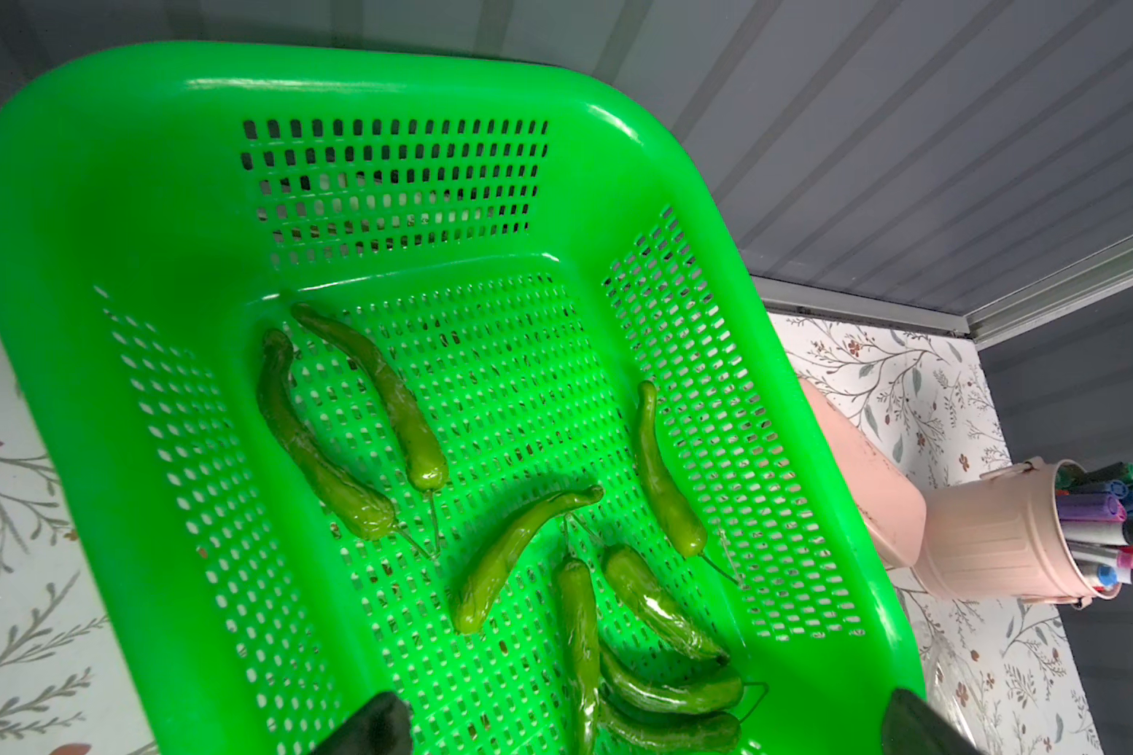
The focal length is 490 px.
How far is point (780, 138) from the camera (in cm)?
30.6
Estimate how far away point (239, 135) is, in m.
0.173
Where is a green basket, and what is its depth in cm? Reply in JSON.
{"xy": [131, 151], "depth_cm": 15.4}
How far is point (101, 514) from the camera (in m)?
0.121
